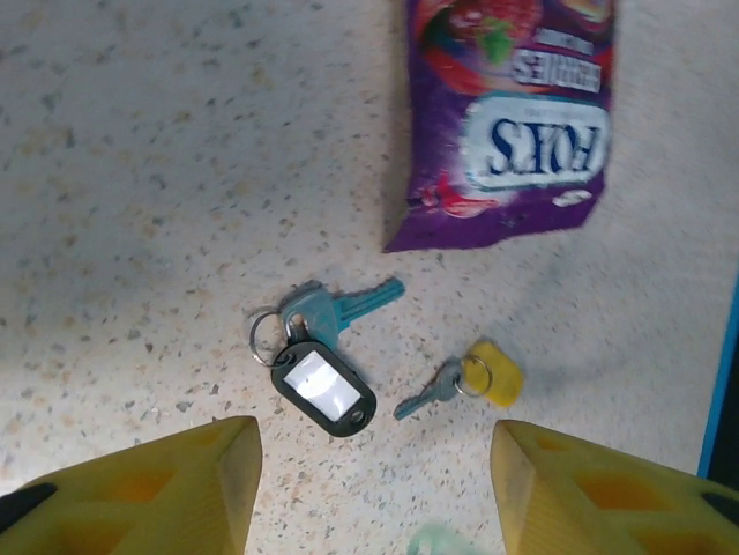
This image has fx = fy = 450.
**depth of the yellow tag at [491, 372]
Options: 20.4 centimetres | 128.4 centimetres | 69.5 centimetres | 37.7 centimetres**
20.4 centimetres

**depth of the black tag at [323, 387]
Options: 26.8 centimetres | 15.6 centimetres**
15.6 centimetres

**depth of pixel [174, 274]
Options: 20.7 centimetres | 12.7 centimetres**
12.7 centimetres

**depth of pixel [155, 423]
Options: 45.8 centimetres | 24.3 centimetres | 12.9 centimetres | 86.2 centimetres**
12.9 centimetres

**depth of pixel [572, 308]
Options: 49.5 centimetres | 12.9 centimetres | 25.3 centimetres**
25.3 centimetres

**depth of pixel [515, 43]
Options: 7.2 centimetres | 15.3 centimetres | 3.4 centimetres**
15.3 centimetres

